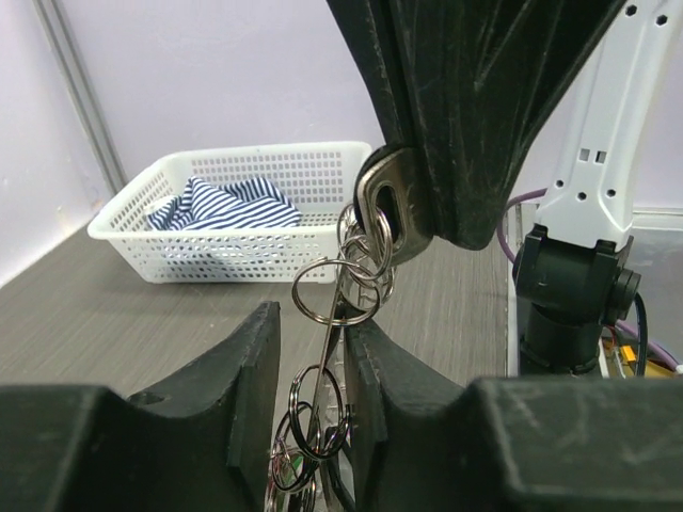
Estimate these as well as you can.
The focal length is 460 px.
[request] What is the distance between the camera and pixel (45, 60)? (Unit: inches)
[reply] 29 inches.
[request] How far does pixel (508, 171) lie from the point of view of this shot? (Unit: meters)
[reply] 0.11 meters.
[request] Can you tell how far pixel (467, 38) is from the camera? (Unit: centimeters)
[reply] 8 centimeters.
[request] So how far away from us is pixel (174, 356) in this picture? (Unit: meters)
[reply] 0.51 meters.
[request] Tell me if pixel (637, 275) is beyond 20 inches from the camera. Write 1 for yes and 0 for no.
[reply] 0
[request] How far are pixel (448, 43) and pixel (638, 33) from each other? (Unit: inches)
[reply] 11 inches.
